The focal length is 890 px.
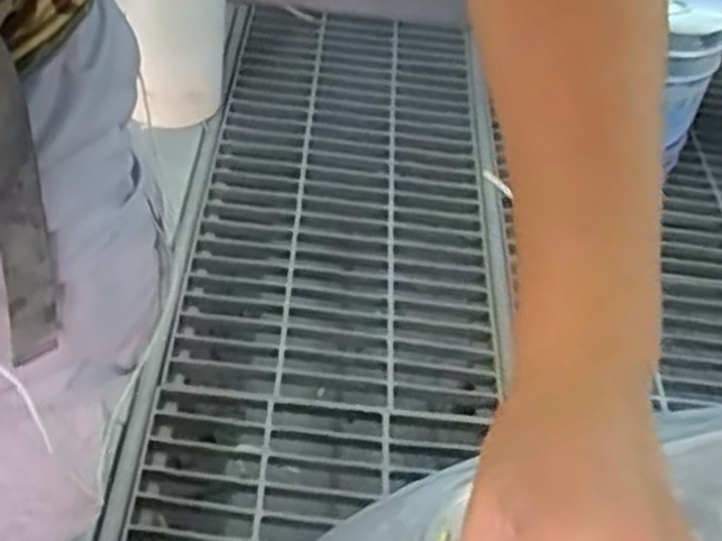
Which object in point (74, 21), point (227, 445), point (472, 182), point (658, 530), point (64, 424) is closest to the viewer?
point (658, 530)

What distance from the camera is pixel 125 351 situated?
0.72 metres

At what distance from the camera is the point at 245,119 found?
5.784 feet

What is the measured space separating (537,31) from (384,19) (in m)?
1.70

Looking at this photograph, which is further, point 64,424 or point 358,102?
point 358,102

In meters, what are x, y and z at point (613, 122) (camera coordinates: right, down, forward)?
(0.100, -0.060, 0.359)

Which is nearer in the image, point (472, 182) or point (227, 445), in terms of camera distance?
point (227, 445)

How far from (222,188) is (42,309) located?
1080 millimetres

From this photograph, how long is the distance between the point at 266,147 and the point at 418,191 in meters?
0.31

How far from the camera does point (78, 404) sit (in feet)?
2.32

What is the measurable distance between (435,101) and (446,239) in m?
0.37

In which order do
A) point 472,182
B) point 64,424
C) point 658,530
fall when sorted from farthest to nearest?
point 472,182 > point 64,424 > point 658,530

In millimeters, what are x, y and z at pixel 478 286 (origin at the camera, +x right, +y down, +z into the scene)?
(202, 24, 1586)

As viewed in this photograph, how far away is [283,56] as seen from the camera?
190.8 centimetres

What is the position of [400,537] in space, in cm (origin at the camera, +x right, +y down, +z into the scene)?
(2.4, 17.2, 60.4)

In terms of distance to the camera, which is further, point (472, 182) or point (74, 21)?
point (472, 182)

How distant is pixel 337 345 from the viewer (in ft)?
4.93

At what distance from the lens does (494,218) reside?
1.69 meters

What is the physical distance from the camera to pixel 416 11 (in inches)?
77.70

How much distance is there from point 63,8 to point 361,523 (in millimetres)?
384

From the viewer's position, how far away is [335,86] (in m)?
1.87

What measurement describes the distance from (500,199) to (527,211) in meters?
1.37

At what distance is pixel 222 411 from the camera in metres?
1.40
